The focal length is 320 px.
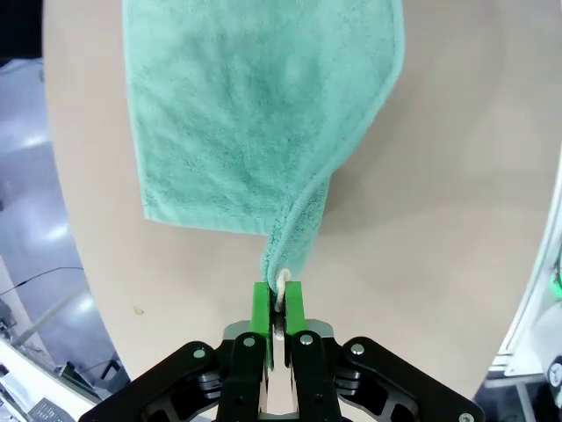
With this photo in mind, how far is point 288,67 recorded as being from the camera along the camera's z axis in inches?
9.52

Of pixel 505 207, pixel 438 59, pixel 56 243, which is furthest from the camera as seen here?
pixel 56 243

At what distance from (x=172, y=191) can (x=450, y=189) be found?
269 millimetres

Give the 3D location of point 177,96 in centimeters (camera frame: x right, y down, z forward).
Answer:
(-9.4, -11.4, 27.3)

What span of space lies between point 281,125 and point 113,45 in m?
0.208

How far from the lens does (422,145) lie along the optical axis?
24.1 cm

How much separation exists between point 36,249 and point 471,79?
2609 mm

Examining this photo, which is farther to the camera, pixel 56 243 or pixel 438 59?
pixel 56 243

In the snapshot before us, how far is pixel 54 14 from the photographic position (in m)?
0.274

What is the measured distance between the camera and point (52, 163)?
4.940 ft

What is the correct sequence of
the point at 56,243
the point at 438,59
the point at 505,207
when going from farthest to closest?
1. the point at 56,243
2. the point at 505,207
3. the point at 438,59

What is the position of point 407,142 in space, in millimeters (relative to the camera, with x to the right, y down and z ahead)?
(107, -63, 244)

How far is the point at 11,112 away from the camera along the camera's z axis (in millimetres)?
1465

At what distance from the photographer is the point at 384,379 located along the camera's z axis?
87mm

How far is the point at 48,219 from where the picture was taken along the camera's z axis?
170.5 cm

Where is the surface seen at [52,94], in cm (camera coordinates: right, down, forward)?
(-29.7, -16.3, 32.2)

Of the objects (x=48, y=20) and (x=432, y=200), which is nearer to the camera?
(x=432, y=200)

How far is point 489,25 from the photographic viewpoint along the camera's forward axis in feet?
0.600

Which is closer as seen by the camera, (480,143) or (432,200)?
(480,143)

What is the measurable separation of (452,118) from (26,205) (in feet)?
7.974

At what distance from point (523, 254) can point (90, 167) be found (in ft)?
1.634

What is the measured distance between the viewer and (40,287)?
2.092 metres

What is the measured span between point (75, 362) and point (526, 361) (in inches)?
132.84
